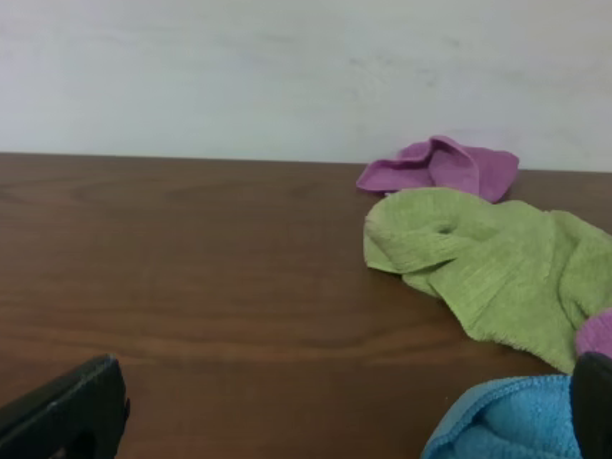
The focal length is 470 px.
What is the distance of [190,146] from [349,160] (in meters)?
0.209

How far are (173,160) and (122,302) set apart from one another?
0.275m

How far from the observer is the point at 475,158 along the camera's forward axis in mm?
537

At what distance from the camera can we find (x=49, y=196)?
0.516 meters

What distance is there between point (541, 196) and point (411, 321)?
300 millimetres

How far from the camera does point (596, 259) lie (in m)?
0.346

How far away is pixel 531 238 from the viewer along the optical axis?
37.0 cm

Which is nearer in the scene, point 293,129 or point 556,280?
point 556,280

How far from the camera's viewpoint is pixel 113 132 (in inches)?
23.82

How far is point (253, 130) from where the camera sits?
60.3cm

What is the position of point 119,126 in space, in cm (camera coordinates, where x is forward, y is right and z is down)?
(60.1, -23.4, -13.0)

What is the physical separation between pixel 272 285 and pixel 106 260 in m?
0.149

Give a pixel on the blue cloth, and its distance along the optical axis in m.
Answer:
(515, 429), 0.212 m

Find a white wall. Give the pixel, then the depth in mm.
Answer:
[315, 50], 555 mm

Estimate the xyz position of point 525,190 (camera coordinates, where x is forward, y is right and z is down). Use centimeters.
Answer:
(56.2, 27.6, -4.8)

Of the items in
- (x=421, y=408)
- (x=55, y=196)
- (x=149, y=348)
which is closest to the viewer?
(x=421, y=408)

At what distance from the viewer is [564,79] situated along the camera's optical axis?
1.852 ft

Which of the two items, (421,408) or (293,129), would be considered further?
(293,129)

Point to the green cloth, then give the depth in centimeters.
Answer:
[515, 263], 35.1 centimeters

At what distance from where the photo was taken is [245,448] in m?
0.268
